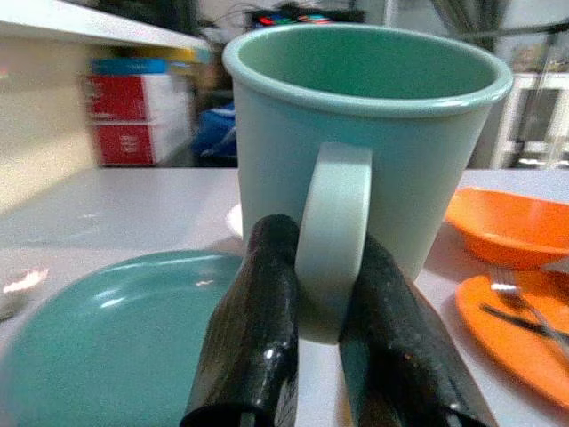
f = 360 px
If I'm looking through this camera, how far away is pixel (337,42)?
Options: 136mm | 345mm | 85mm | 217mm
136mm
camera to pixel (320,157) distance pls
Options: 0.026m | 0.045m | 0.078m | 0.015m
0.078m
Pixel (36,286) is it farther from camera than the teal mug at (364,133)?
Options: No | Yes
Yes
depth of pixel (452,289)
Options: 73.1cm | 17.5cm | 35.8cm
35.8cm
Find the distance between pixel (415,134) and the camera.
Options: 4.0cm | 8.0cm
8.0cm
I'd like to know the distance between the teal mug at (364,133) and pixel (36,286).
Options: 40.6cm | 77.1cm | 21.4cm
40.6cm
